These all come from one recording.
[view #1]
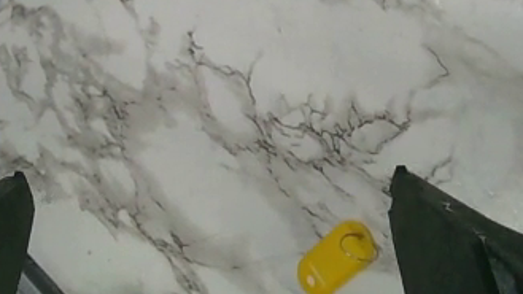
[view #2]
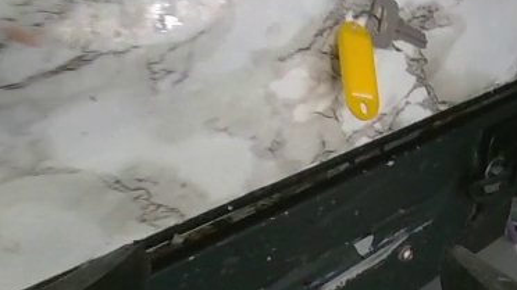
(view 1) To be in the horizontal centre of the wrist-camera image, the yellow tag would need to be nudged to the left.
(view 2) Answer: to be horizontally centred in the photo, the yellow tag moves left.
